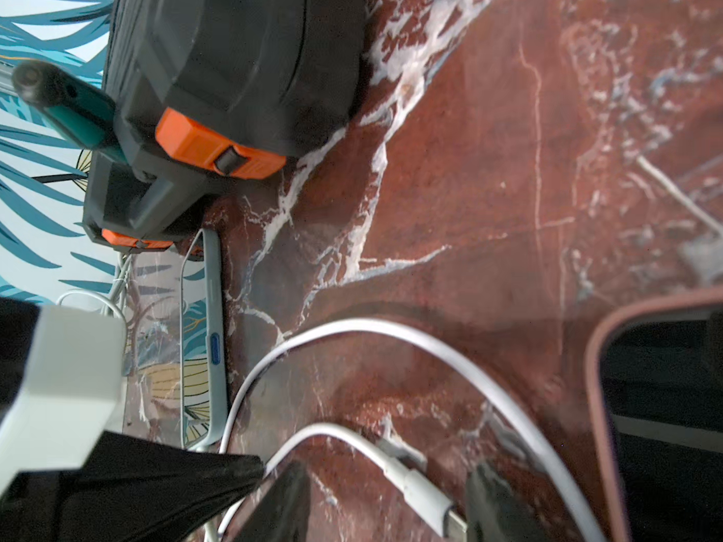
The spot at pixel (438, 388) is less than 64 millimeters from camera, true? Yes or no?
no
How far is the spot at pixel (75, 122) to the spot at pixel (241, 457)?
175 millimeters
Camera distance of the spot at pixel (75, 122)?
184 millimeters
